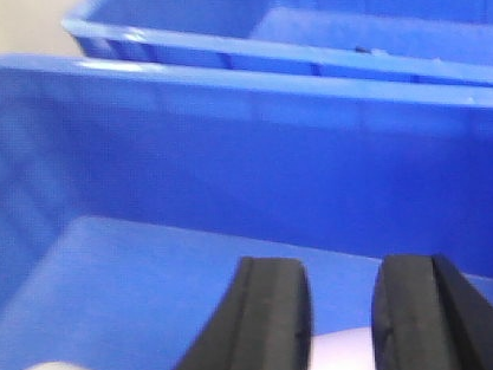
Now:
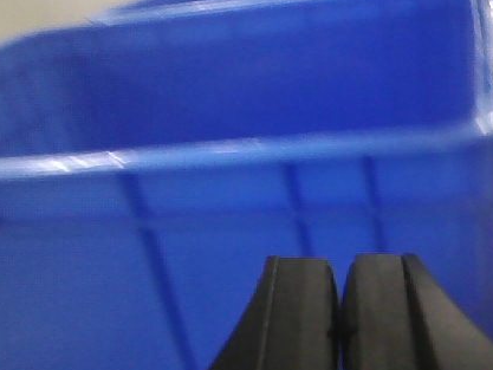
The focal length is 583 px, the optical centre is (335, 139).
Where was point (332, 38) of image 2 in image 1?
[389, 142]
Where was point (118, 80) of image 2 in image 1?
[108, 131]
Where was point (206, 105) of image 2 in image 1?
[219, 173]
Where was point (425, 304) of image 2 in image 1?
on the gripper
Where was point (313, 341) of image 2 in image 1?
on the gripper
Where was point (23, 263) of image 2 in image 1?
out of view
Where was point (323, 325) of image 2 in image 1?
on the gripper
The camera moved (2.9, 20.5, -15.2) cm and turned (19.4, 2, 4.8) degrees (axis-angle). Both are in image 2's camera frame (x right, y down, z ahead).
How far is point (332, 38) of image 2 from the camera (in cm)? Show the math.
Match in image 1: (389, 142)
Lens distortion: small
Without the rotation = (389, 142) rotated by (-19.4, -2, -4.8) degrees = (380, 343)
Shift in y = 343 − 38 = 305 px
Pixels from centre = 343 − 139 = 204 px
Depth = (focal length × move down − pixels from centre × move ahead) ÷ shift = (583 × 20.5 − 204 × (-15.2)) ÷ 305 = (11951.5 − (-3100.8)) ÷ 305 = 15052.3 ÷ 305 = 49.4 cm
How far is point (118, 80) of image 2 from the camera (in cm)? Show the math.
Match in image 1: (108, 131)
Lens distortion: small
Without the rotation = (108, 131) rotated by (-19.4, -2, -4.8) degrees = (78, 359)
Shift in y = 359 − 80 = 279 px
Pixels from centre = 359 − 139 = 220 px
Depth = (focal length × move down − pixels from centre × move ahead) ÷ shift = (583 × 20.5 − 220 × (-15.2)) ÷ 279 = (11951.5 − (-3344)) ÷ 279 = 15295.5 ÷ 279 = 54.8 cm
